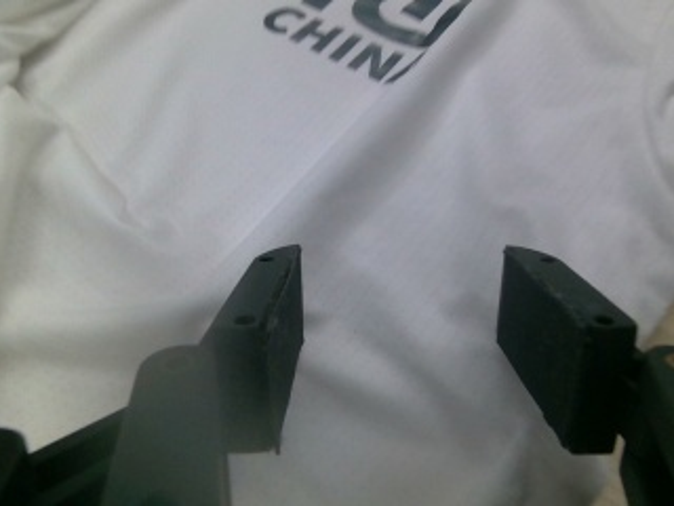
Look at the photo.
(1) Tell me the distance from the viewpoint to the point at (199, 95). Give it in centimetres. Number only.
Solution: 16.6
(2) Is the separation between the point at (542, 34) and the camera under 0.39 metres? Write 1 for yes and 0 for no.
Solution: 1
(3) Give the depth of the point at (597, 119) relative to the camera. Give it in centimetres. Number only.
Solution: 15.2
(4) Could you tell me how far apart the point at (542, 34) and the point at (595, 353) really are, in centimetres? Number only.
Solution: 15.0
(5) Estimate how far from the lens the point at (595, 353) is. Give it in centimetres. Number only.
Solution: 6.7
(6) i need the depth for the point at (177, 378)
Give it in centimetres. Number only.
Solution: 6.5
